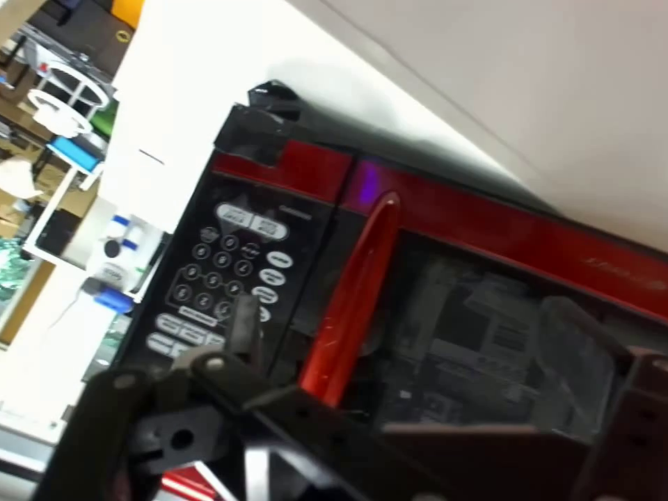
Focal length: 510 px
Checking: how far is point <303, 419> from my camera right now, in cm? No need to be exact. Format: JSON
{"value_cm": 9}
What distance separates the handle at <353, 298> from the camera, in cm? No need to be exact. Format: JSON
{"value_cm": 30}
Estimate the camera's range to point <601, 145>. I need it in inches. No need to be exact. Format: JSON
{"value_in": 13}
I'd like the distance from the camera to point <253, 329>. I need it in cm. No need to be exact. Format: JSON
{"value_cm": 13}
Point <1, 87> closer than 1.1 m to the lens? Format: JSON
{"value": false}
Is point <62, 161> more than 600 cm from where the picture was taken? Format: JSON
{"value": false}
